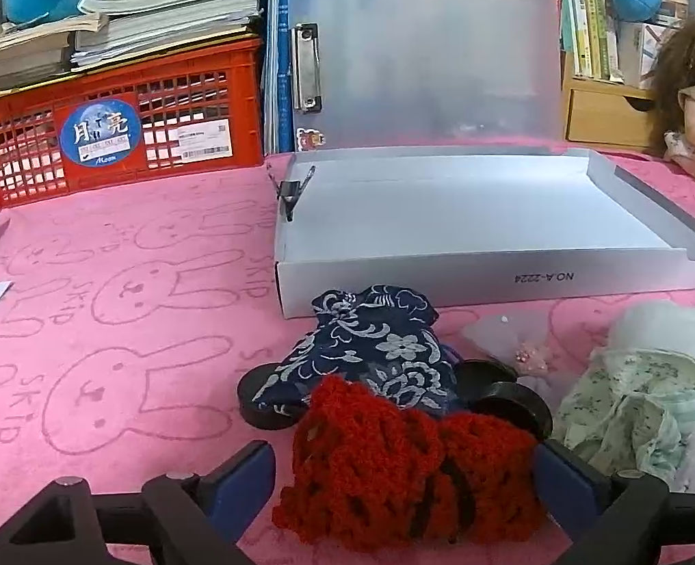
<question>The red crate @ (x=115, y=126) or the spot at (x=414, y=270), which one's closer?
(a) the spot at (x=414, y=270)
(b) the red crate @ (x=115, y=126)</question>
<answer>a</answer>
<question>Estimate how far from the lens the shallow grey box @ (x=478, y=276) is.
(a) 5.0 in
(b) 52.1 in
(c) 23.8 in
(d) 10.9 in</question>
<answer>d</answer>
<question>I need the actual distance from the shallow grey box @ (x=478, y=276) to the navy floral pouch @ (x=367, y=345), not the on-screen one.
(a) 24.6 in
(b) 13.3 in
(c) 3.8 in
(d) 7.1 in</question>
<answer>c</answer>
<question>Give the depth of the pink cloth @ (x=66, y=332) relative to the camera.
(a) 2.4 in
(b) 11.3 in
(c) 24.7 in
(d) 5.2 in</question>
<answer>b</answer>
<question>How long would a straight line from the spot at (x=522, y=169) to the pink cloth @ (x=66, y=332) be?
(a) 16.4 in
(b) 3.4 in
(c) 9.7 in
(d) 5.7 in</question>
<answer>a</answer>
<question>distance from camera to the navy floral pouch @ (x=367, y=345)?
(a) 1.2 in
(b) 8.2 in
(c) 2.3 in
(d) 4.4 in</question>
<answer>b</answer>
